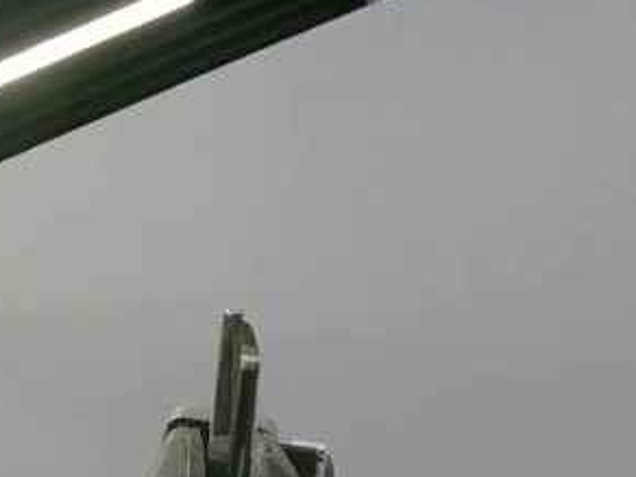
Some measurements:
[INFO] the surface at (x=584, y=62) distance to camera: 0.822 metres.
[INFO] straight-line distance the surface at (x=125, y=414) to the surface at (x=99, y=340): 0.076 metres.
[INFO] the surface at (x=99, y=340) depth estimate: 0.799 metres.
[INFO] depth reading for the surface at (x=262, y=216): 0.812 metres.
